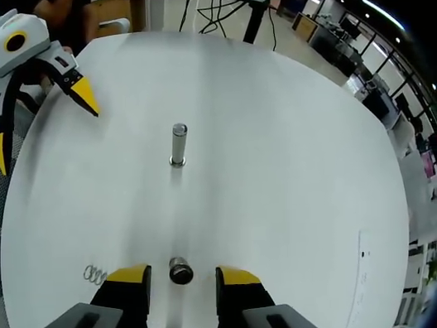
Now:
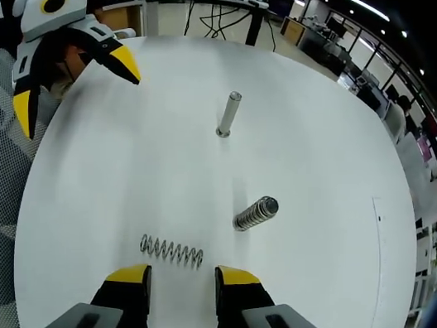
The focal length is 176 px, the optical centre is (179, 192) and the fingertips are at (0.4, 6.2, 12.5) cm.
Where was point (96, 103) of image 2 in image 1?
[71, 112]
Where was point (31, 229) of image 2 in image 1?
[15, 237]
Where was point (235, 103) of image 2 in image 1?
[181, 139]
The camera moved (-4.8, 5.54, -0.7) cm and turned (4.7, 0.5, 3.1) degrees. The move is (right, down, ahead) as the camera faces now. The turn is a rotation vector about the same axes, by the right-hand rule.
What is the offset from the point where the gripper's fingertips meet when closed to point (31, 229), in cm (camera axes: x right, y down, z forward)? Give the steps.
Match in image 1: (15, 237)
Lens distortion: too large to triangulate
Depth ≈ 14.2 cm
Right of the camera ≈ -16.7 cm
Down from the camera ≈ 4.3 cm
From the fingertips = (right, down, depth) - fingertips = (-16.7, 4.3, 14.2) - (0.4, 6.2, 12.5) = (-17.1, -1.9, 1.7) cm
If I closed now, would that point be between the fingertips? no
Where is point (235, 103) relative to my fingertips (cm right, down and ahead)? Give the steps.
Match in image 1: (181, 139)
Lens distortion: too large to triangulate
Depth ≈ 14.6 cm
Right of the camera ≈ 5.3 cm
Down from the camera ≈ -8.4 cm
From the fingertips = (right, down, depth) - fingertips = (5.3, -8.4, 14.6) - (0.4, 6.2, 12.5) = (4.9, -14.6, 2.1) cm
If I closed now, would that point be between the fingertips? no
